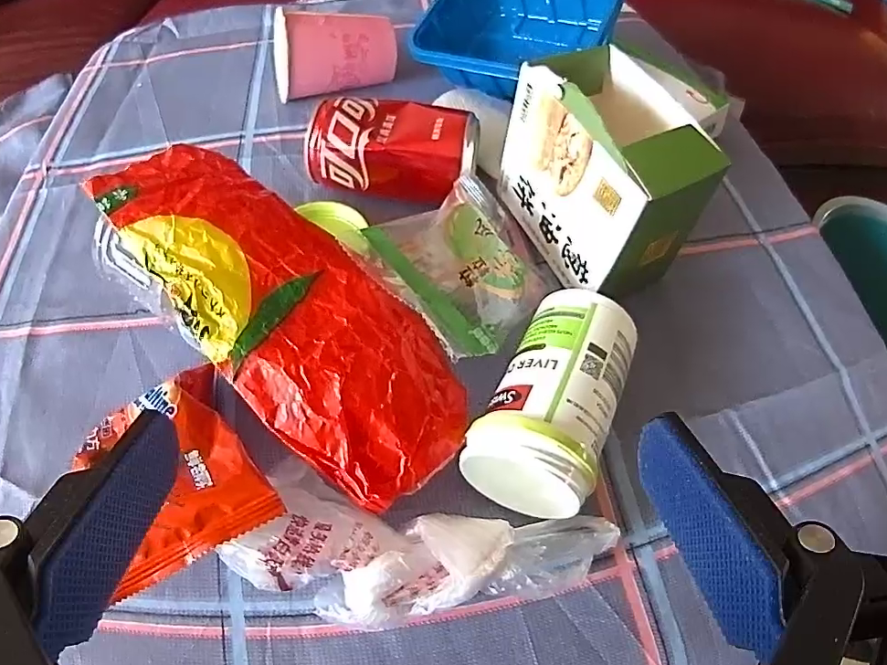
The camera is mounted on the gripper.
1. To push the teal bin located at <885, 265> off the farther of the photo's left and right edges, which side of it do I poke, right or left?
right
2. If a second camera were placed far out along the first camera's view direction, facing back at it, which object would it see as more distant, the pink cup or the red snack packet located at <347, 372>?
the red snack packet
